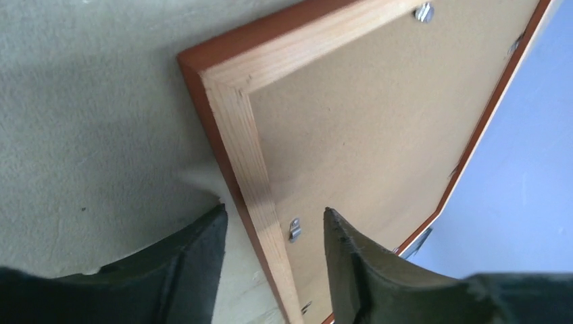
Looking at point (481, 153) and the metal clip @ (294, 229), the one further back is point (481, 153).
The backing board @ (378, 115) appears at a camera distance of eighteen centimetres.
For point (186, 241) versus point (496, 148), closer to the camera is point (186, 241).
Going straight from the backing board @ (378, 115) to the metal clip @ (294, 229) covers nine centimetres.
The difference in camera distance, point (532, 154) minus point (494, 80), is seventeen centimetres.
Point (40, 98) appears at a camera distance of eight centimetres.
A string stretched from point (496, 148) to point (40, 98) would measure sixty-two centimetres.
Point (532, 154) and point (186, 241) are fifty-eight centimetres apart.
